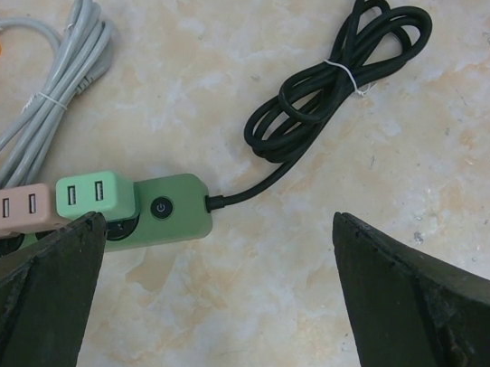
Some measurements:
From the camera's view, compared with the pink plug at pixel (x=23, y=212), is the green plug at pixel (x=98, y=191) right or left? right
Would the gripper's fingertips be past the pink plug at pixel (x=23, y=212) after a 4cm push forward? no
